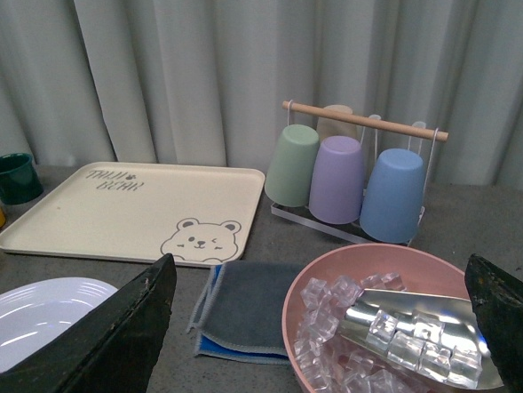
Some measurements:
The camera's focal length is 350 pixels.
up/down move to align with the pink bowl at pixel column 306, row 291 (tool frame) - 0.200 metres down
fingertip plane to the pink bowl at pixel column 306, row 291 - 0.177 metres
